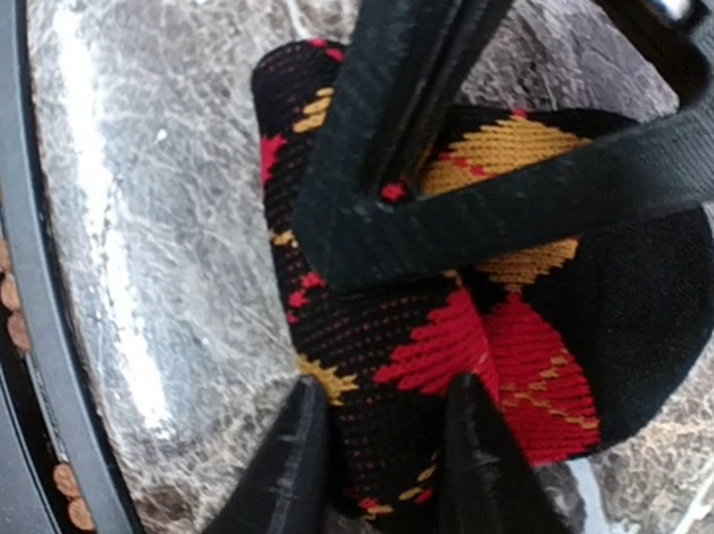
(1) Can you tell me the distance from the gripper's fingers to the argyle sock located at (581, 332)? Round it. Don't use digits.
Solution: Four centimetres
